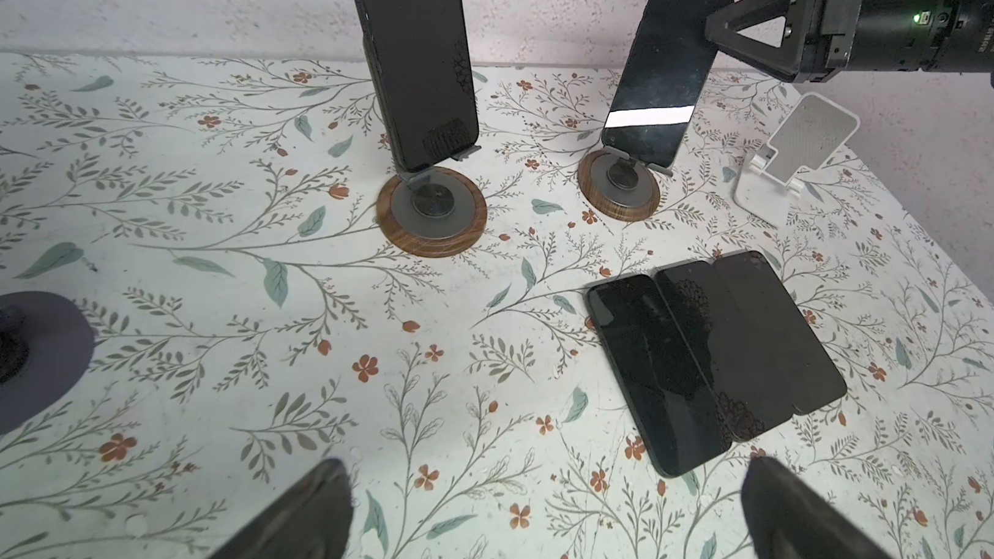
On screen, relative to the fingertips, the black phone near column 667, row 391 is higher.
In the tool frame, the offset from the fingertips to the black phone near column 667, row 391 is 9.3 centimetres right, 15.3 centimetres down and 17.9 centimetres forward.
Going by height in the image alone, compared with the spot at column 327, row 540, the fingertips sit higher.
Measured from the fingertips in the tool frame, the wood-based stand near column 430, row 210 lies 10.0 centimetres left, 4.4 centimetres down and 26.6 centimetres forward.
